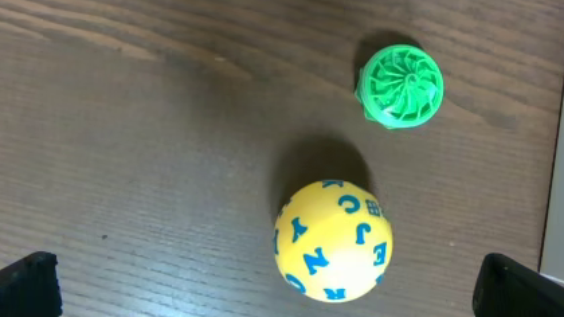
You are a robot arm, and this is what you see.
Operator: If a horizontal line sweeps down the photo from its top edge, which would it touch first, the yellow ball or the green disc toy?
Robot: the green disc toy
Operator: If the gripper and the green disc toy were listed in the camera's left-to-right order, would the green disc toy come first?
Robot: no
Operator: Between saying the green disc toy is on the photo's right and saying it is on the photo's left, which is the mistake, the first or the second?
Robot: the second
